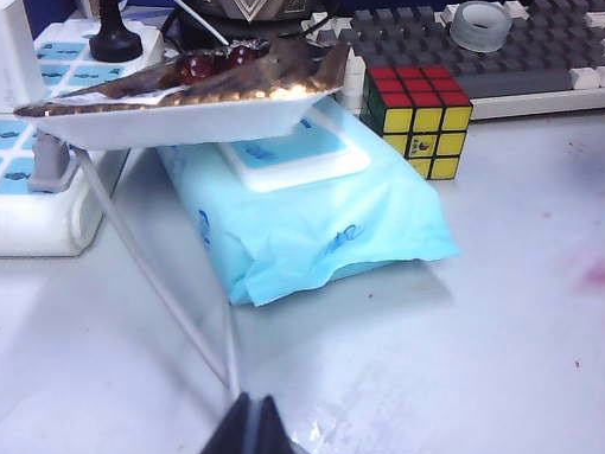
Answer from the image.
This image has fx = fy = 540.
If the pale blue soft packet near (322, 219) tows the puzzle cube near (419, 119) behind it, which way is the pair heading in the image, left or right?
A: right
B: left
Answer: B
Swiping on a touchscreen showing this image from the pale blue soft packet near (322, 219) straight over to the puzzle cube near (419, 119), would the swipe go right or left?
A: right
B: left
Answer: A
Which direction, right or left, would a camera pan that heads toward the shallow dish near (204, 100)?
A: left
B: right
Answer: A
